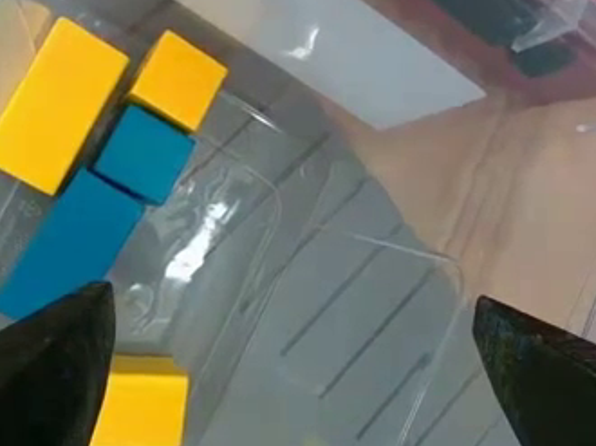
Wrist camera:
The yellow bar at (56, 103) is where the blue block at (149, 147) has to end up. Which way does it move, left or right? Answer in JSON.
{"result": "left"}

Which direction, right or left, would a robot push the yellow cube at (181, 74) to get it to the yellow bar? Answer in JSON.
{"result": "left"}

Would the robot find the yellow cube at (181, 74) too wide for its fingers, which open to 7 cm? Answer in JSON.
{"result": false}

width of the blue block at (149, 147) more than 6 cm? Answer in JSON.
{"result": false}

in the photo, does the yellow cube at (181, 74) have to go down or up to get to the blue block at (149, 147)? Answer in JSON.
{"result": "down"}

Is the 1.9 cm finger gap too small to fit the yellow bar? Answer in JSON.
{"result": true}

